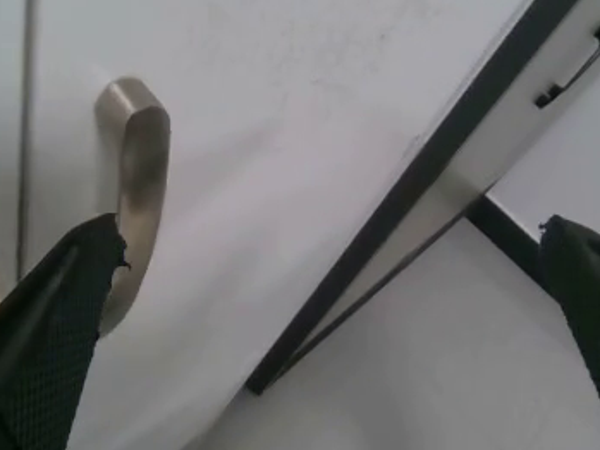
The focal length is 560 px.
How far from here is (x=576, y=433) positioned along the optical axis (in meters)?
1.092

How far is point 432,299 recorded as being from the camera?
112.0 centimetres

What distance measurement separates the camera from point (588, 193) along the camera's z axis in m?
1.068

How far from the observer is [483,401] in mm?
1028

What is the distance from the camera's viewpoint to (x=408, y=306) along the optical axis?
108.1 centimetres

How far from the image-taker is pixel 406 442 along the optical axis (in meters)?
0.904

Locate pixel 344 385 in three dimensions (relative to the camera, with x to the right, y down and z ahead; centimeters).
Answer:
(7.1, 26.7, 91.4)

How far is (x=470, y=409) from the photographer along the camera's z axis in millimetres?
1003

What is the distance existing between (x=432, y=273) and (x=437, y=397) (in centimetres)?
27.3

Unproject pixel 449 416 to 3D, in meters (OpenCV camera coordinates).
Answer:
(0.261, 0.339, 0.973)

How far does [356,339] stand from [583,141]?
1.812ft

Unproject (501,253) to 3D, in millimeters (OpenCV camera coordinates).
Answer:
(466, 68, 1313)

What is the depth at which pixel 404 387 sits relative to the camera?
3.180ft

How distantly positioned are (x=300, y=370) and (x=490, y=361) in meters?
0.425

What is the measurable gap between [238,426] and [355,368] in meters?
0.226

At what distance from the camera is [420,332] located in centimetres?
105.4
